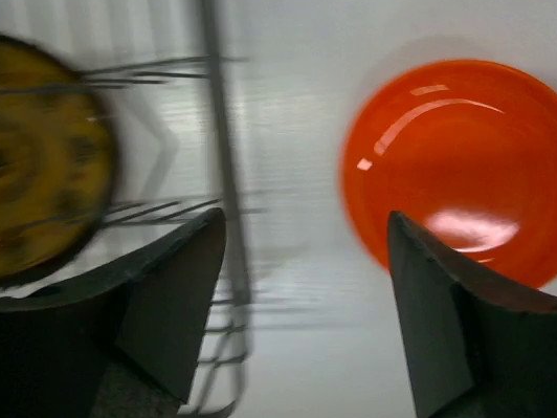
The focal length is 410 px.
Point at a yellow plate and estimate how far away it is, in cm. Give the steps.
Location: (46, 144)
Endpoints: (47, 53), (47, 273)
Size in the image = 273 − 53 = 220 px
True size ≈ 14.3 cm
Depth = focal length × true size / size in the image = 410 × 14.3 / 220 = 26.6 cm
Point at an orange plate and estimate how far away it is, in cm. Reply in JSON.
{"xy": [468, 146], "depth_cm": 26.5}
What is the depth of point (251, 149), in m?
0.294
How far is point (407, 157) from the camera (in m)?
0.272
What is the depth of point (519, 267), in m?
0.266
